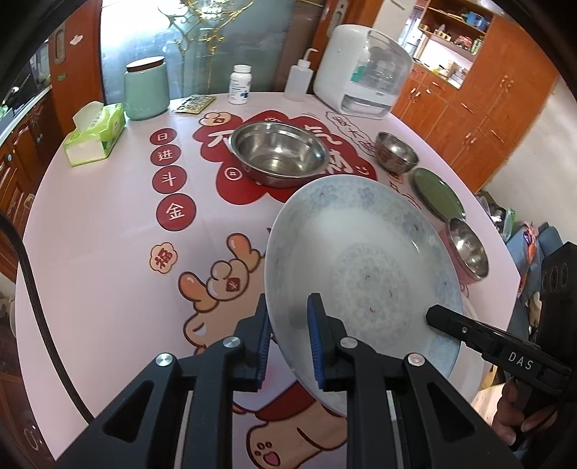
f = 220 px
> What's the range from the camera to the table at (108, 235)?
8.7 in
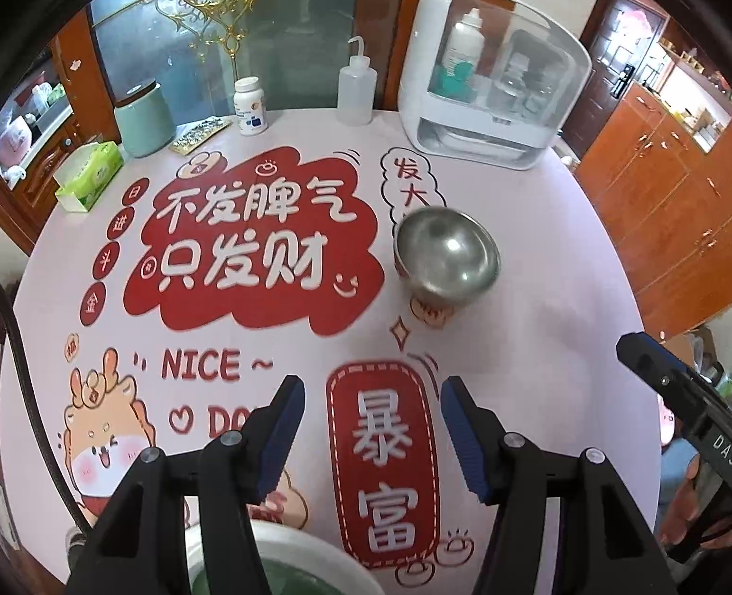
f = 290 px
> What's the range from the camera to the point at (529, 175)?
17.7 in
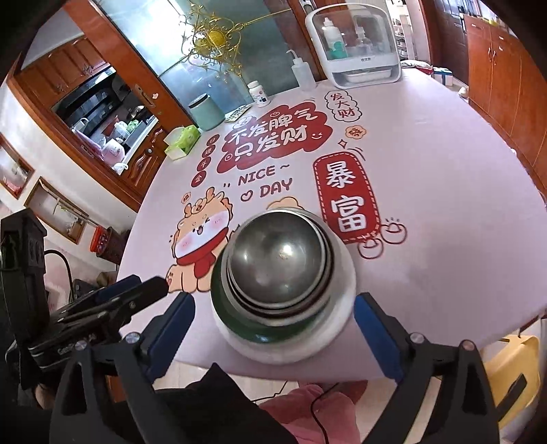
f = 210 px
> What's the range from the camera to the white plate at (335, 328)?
9.2 in
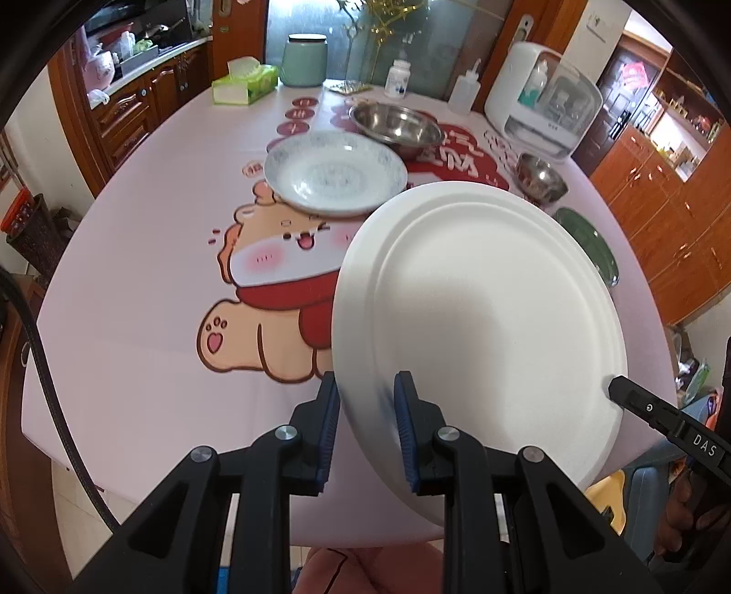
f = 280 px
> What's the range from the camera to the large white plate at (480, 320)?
6.1 in
